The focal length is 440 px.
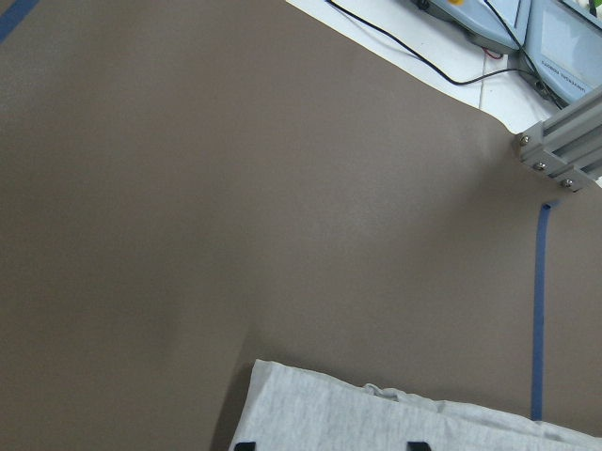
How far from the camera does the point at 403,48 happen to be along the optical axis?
1.793 ft

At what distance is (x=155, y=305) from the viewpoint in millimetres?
225

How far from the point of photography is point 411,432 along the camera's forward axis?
0.252 m

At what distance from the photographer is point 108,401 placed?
0.203 meters

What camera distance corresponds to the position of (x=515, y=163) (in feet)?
1.241

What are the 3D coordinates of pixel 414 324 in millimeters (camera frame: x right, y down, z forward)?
(73, 62, 283)

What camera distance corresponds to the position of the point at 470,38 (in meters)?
0.599

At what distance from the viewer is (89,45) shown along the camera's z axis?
0.263 metres

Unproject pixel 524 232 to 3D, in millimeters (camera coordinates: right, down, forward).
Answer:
(180, 4, 354)

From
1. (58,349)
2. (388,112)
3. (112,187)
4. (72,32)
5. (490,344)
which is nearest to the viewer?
(58,349)

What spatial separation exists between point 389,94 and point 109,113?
21.0 centimetres

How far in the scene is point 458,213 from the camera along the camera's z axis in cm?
33.3

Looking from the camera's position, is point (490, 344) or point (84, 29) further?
point (490, 344)

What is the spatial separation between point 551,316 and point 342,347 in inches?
7.17

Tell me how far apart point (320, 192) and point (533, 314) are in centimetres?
18.7

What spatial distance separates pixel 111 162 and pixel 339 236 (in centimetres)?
14.3

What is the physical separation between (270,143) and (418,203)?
11.7cm

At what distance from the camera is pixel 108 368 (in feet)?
0.681

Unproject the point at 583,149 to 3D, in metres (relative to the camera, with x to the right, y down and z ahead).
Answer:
(0.226, -0.063, 0.349)

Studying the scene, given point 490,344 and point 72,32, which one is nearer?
point 72,32

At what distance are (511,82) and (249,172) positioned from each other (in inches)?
19.53

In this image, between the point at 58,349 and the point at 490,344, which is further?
the point at 490,344

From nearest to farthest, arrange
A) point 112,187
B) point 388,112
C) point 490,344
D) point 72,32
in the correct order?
point 112,187 → point 72,32 → point 490,344 → point 388,112
